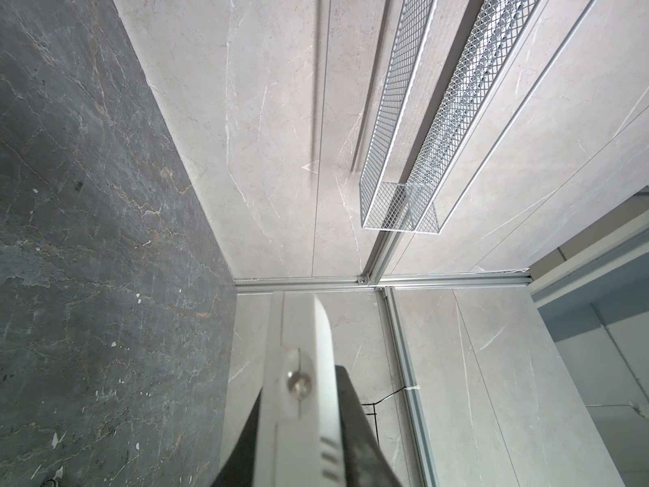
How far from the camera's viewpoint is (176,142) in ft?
1.364

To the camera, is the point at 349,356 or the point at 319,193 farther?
the point at 349,356

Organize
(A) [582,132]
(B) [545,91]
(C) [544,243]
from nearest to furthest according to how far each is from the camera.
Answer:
(B) [545,91] < (A) [582,132] < (C) [544,243]

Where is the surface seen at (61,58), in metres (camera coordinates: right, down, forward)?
(-0.201, -0.132, 0.190)

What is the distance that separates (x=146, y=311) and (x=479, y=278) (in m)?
0.947

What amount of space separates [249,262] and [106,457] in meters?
0.529

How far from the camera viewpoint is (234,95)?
368 mm

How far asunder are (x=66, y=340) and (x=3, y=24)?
20.1cm

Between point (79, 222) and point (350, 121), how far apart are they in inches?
14.20

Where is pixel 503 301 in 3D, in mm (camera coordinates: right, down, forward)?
(573, 171, 924)

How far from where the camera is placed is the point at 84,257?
0.217m

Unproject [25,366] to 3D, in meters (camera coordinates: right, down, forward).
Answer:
(-0.195, 0.075, 0.169)

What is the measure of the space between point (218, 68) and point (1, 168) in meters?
0.259

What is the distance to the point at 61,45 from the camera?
0.621ft

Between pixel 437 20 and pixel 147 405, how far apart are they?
0.545m

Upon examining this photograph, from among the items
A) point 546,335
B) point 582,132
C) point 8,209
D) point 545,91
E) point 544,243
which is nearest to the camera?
point 8,209

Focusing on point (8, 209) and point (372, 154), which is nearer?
point (8, 209)

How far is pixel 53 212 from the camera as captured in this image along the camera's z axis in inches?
7.31

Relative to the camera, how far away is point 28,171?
16.7cm

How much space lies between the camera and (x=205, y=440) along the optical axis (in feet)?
1.681

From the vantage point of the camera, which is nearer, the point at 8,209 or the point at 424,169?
the point at 8,209

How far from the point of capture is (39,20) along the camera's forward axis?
17.2 centimetres

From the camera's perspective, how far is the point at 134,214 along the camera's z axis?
0.284 meters
